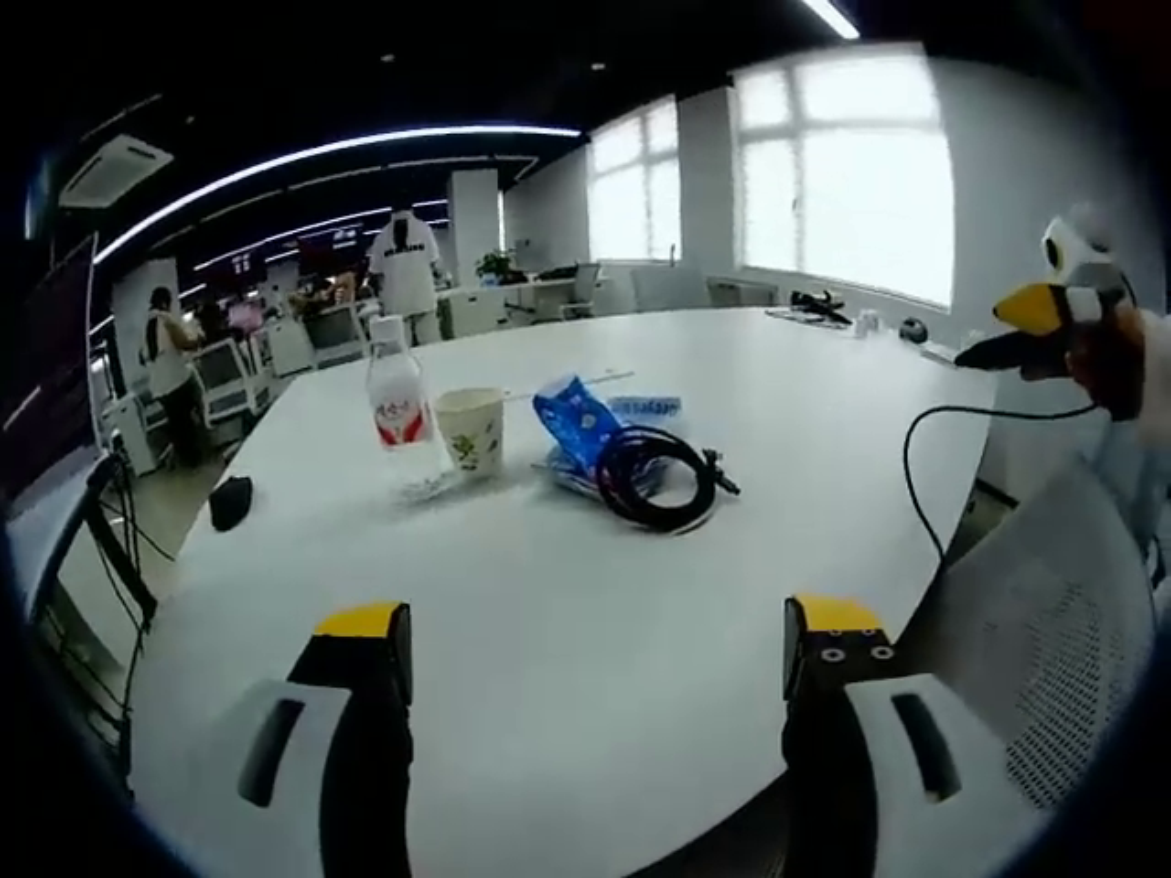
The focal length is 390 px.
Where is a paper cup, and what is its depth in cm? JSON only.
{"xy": [469, 416], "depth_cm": 34.6}
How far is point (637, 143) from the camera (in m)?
3.296
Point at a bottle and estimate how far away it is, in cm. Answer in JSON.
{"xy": [405, 425], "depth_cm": 31.4}
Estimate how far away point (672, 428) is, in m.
0.451
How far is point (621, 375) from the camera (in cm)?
68.0
